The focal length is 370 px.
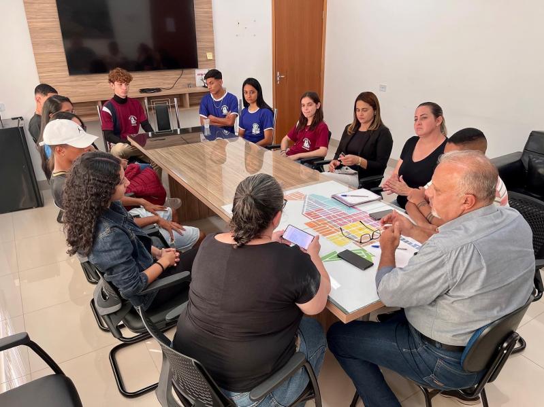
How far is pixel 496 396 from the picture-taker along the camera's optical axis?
190 centimetres

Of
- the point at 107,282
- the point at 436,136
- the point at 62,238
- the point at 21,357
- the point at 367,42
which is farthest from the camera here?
the point at 367,42

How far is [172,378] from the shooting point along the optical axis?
1388 mm

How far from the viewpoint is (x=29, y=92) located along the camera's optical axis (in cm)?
419

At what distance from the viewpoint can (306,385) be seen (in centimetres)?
141

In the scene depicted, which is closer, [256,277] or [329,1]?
[256,277]

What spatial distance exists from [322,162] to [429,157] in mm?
991

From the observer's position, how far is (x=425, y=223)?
1.96 meters

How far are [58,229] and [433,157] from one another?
345 centimetres

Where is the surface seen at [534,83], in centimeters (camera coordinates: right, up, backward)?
(255, 116, -360)

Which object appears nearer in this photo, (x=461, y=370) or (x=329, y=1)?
(x=461, y=370)

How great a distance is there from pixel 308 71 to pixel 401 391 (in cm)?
525

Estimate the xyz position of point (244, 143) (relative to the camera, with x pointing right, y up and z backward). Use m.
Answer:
(-0.27, 0.59, -3.65)

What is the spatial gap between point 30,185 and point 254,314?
385cm

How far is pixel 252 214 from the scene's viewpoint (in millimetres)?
1250

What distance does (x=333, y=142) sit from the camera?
6.31 meters

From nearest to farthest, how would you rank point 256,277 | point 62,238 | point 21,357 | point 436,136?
point 256,277 < point 21,357 < point 436,136 < point 62,238

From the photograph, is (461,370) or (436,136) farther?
(436,136)

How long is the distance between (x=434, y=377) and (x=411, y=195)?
112 centimetres

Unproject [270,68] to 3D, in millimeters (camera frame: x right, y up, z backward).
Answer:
(-20, 2112, -5824)

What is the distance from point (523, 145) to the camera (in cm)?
380

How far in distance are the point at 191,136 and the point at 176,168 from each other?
1.12m

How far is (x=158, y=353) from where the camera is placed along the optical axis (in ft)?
7.25
